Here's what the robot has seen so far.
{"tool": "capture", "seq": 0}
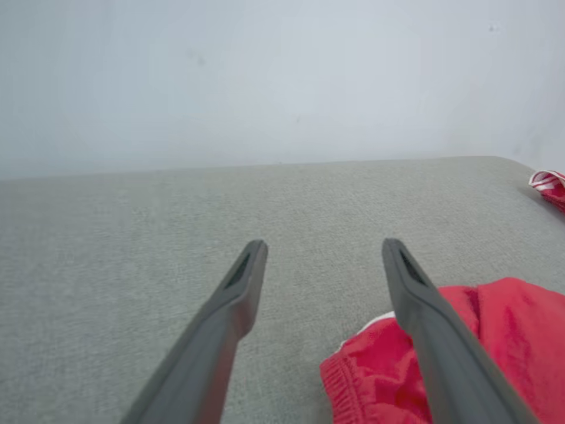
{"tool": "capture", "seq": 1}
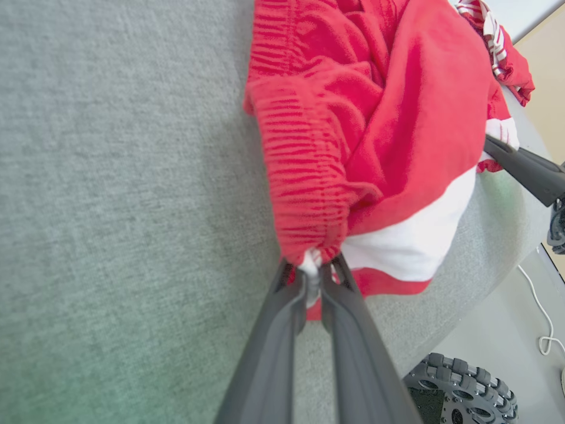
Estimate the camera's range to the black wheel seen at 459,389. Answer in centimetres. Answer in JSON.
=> {"estimate_cm": 37.8}
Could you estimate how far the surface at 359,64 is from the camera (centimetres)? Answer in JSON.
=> {"estimate_cm": 12.2}
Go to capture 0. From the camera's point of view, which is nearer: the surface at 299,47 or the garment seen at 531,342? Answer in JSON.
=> {"estimate": "garment seen at 531,342"}
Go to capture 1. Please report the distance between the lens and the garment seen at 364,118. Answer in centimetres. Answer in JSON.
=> {"estimate_cm": 11.8}
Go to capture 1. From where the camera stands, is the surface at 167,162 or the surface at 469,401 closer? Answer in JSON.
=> {"estimate": "surface at 167,162"}
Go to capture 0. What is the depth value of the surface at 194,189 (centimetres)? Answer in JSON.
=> {"estimate_cm": 30.0}
